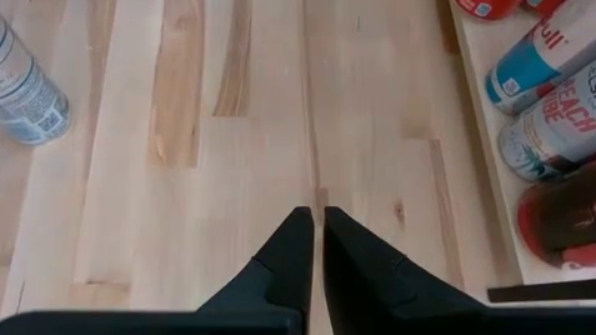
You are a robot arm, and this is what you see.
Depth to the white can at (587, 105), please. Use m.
0.247
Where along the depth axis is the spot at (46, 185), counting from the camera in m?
0.317
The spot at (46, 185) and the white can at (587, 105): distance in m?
0.385
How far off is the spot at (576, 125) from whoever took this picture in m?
0.258
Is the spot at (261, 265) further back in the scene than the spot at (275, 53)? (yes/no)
No
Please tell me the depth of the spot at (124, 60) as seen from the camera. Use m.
0.364
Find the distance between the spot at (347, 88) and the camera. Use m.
0.387
